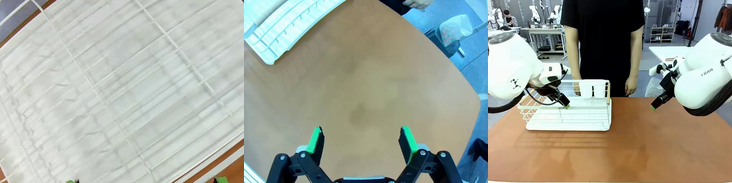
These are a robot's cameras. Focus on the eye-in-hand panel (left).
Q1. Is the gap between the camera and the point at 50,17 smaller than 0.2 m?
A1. no

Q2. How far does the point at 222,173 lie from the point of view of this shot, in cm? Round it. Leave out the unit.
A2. 26

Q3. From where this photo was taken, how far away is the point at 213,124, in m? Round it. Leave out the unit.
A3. 0.27

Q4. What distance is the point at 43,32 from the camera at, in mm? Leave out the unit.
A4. 354

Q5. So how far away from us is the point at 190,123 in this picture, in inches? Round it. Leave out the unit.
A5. 11

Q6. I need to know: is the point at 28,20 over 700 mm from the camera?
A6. no

